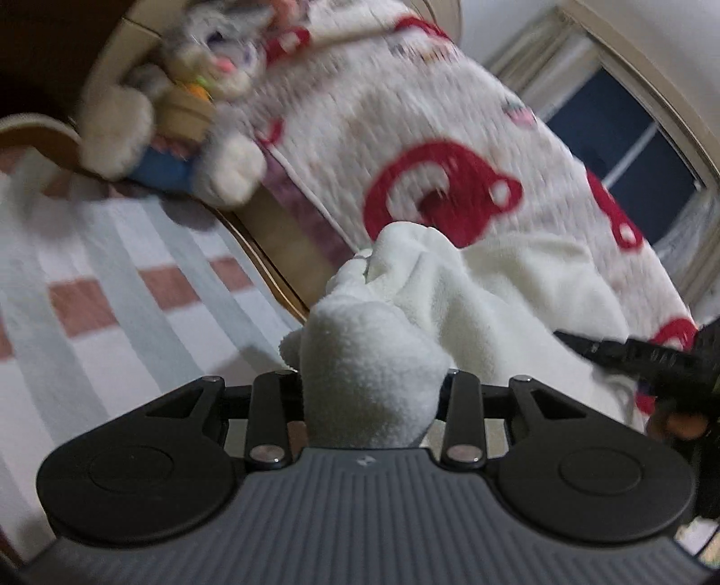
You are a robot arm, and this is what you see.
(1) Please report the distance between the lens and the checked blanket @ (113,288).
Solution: 28.5 cm.
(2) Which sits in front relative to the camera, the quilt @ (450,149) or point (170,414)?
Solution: Point (170,414).
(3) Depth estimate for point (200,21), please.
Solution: 35.2 cm.
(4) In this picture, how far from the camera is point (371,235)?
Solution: 56.1 cm.
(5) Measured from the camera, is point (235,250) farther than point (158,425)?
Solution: Yes.
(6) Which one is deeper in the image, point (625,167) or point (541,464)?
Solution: Point (625,167).
